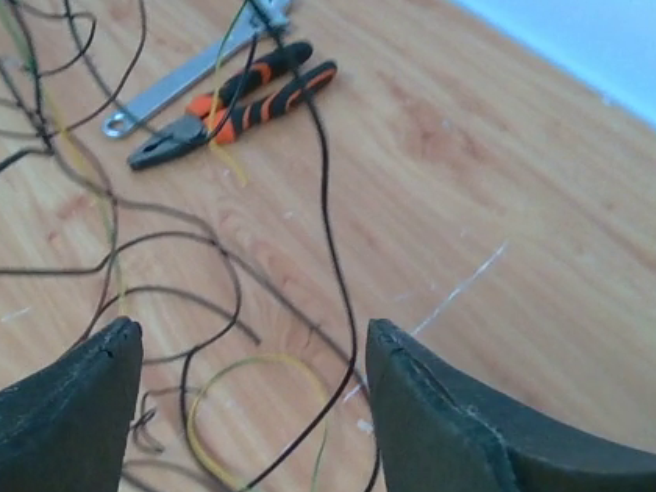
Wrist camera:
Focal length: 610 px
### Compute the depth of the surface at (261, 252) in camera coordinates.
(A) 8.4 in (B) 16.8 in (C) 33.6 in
B

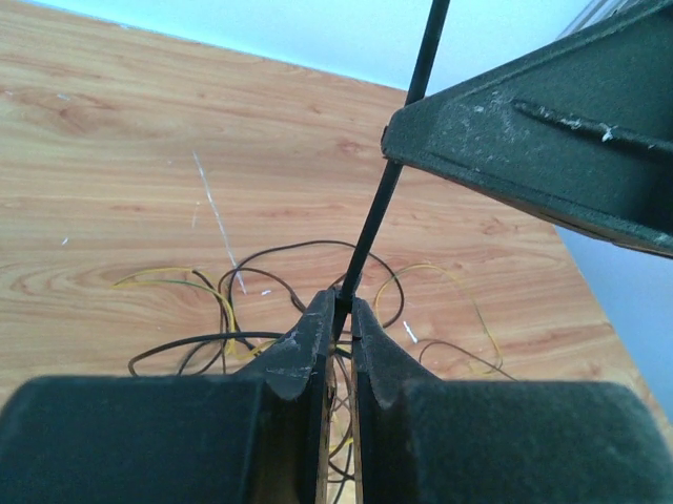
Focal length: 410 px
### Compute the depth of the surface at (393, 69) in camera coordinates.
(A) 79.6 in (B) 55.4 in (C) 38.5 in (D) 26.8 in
D

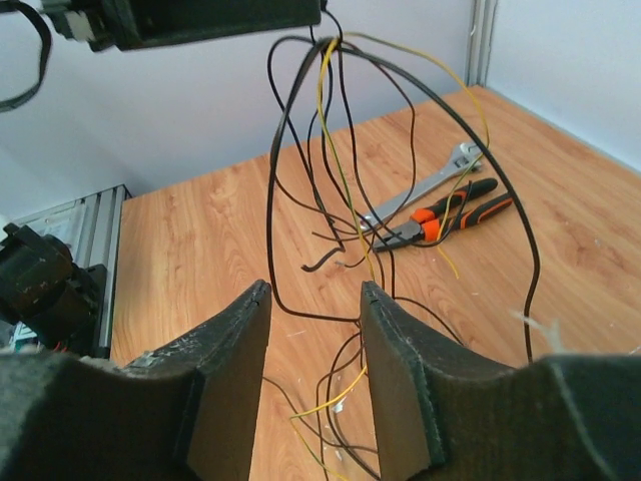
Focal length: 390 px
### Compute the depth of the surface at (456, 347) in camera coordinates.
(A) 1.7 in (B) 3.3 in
B

